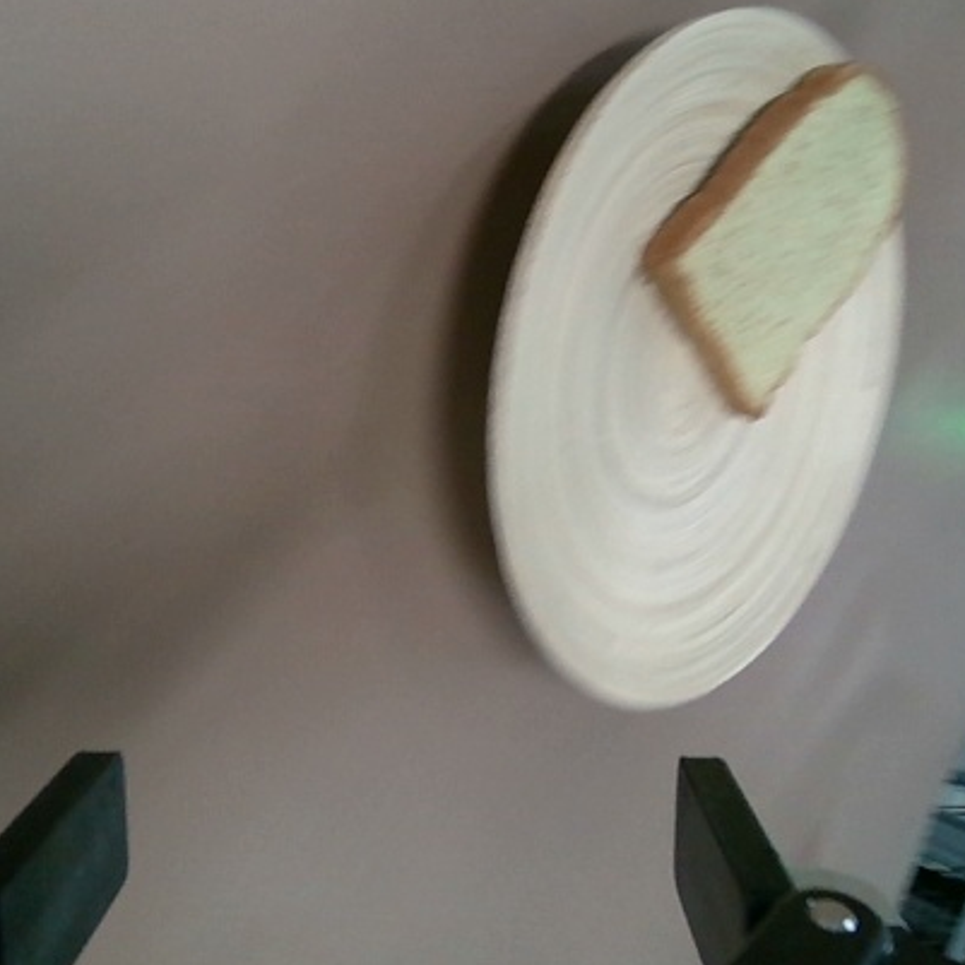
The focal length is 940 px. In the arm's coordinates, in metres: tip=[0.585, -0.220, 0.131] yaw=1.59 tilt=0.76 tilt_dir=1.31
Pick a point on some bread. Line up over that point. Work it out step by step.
Bread: pixel (776, 241)
Where the gripper would land: (97, 550)
Error right in the image ~ 0.300 m
Error up in the image ~ 0.065 m
Image right, in the arm's axes = (cos(yaw), sin(yaw)) = (cos(1.59), sin(1.59)) = (-0.019, 1.000)
Image up, in the arm's axes = (-sin(yaw), cos(yaw)) = (-1.000, -0.019)
Move = error right * image right + error up * image up = 0.300 * (-0.019, 1.000) + 0.065 * (-1.000, -0.019) = (-0.071, 0.299) m
Goal = tip + move = (0.585, -0.220) + (-0.071, 0.299) = (0.514, 0.079) m
Distance to move = sqrt((-0.071)**2 + 0.299**2) = 0.307 m
Already lined up (within 0.02 m)? 0.307 >= 0.02, so no
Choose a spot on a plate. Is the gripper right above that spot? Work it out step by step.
Plate: pixel (667, 525)
Where the gripper would land: (97, 550)
Error right in the image ~ 0.252 m
Error up in the image ~ -0.062 m, after correcting for the viewing angle (in raw pixels, the point is above the landing spot)
Image right, in the arm's axes = (cos(yaw), sin(yaw)) = (cos(1.59), sin(1.59)) = (-0.019, 1.000)
Image up, in the arm's axes = (-sin(yaw), cos(yaw)) = (-1.000, -0.019)
Move = error right * image right + error up * image up = 0.252 * (-0.019, 1.000) + (-0.062) * (-1.000, -0.019) = (0.057, 0.253) m
Goal = tip + move = (0.585, -0.220) + (0.057, 0.253) = (0.642, 0.033) m
Distance to move = sqrt(0.057**2 + 0.253**2) = 0.259 m
Lined up (within 0.02 m)? 0.259 >= 0.02, so no
